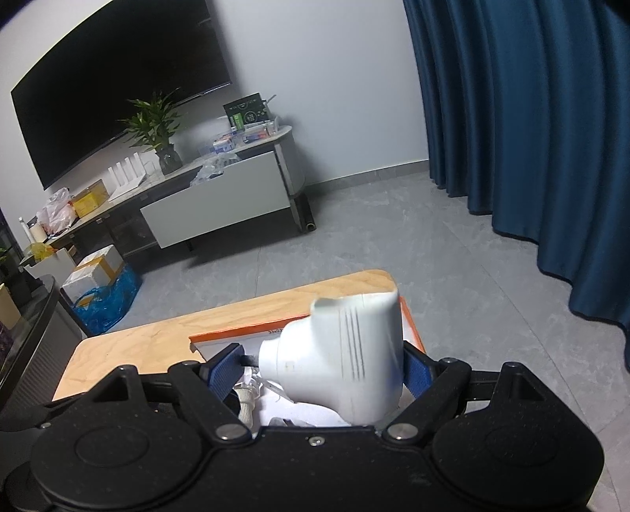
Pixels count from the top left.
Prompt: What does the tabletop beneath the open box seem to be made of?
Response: The tabletop seems to be made of wood.

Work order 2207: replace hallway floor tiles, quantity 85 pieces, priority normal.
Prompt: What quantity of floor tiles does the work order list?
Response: 85 pieces

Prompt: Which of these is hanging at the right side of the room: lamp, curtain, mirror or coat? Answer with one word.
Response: Curtain

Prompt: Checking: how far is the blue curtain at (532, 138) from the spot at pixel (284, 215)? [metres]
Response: 1.212

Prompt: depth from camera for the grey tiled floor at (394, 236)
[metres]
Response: 1.147

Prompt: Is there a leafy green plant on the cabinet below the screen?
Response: Yes, a leafy green plant stands on the cabinet.

